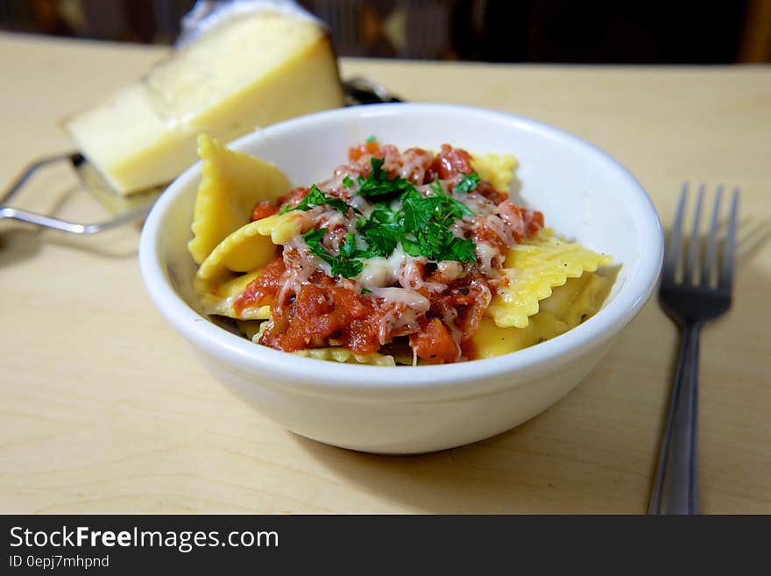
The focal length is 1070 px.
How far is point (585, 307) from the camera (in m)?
0.340
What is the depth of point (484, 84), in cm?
57.5
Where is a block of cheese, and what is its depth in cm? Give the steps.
Location: (209, 98)
Edges: (86, 156), (330, 40)
Size in pixels = √((330 - 86)² + (156 - 40)²) = 270 px
Physical size ≈ 11.9 cm
Distance = focal length · physical size / size in pixels = 1070 · 11.9 / 270 = 47.2 cm
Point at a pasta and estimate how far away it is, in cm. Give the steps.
Location: (385, 258)
Edges: (195, 237), (609, 282)
Size in pixels = √((609 - 195)² + (282 - 237)²) = 416 px
Physical size ≈ 13.0 cm
Distance = focal length · physical size / size in pixels = 1070 · 13.0 / 416 = 33.4 cm
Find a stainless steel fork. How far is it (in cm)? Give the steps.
Location: (689, 309)
Edges: (671, 512), (703, 186)
Size in pixels = √((703 - 671)² + (512 - 186)²) = 328 px
Physical size ≈ 11.4 cm
Distance = focal length · physical size / size in pixels = 1070 · 11.4 / 328 = 37.2 cm
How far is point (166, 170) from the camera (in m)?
0.463
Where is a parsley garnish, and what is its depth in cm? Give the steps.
Location: (397, 223)
Edges: (304, 235), (472, 214)
Size in pixels = √((472 - 304)² + (235 - 214)²) = 169 px
Physical size ≈ 5.3 cm
Distance = focal length · physical size / size in pixels = 1070 · 5.3 / 169 = 33.6 cm
